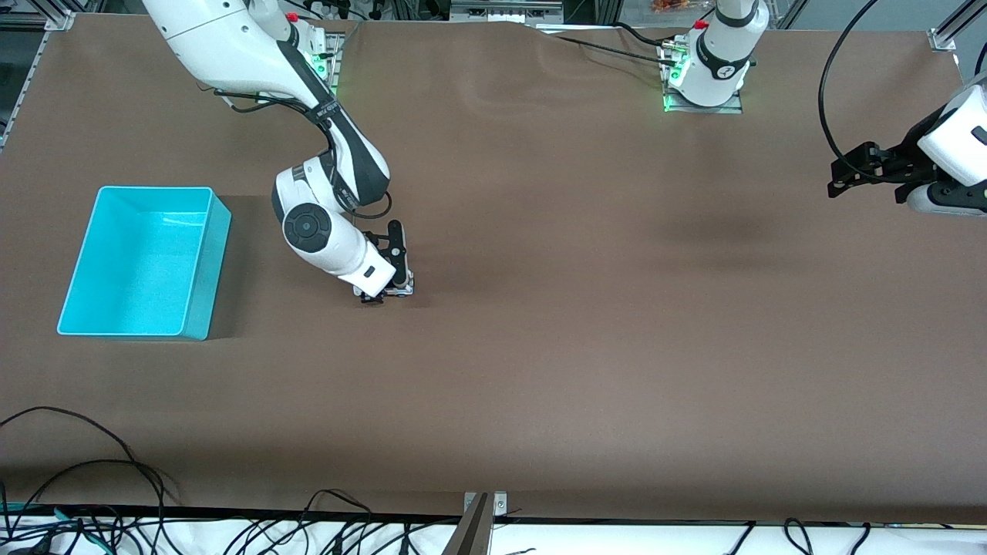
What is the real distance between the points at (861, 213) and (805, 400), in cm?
47.1
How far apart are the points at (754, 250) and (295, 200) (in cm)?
96.0
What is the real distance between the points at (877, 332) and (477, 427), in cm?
87.0
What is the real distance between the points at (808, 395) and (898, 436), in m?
0.184
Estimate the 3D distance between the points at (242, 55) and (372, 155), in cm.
20.9
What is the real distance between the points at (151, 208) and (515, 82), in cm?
90.2
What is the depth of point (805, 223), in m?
1.142
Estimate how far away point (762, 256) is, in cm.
112.1
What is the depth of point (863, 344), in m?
1.060
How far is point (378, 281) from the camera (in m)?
0.845
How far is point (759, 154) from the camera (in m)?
1.202
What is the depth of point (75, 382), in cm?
103.9
